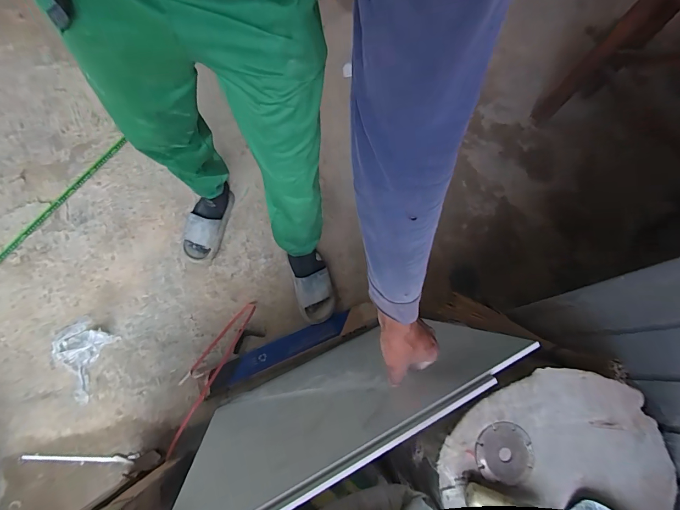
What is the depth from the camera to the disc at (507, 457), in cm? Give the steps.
Edges: (505, 421), (505, 485)
True span across the line of sight ≈ 9.5 cm
Span in the image = 485 - 421 = 64 px
Focal length ≈ 360 px
Depth = focal length × true span / span in the image = 360 × 9.5 / 64 = 53.4 cm
